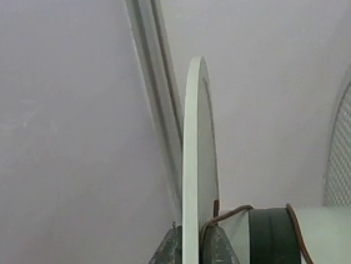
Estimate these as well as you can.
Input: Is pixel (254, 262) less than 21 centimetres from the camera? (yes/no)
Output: Yes.
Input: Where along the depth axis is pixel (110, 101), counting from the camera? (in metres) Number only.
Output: 0.603
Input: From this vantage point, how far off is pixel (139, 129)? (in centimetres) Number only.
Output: 66.1
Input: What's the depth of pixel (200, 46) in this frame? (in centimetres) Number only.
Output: 62.4
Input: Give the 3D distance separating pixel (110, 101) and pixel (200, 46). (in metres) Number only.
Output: 0.132
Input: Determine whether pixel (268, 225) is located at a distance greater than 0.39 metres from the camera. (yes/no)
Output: No.
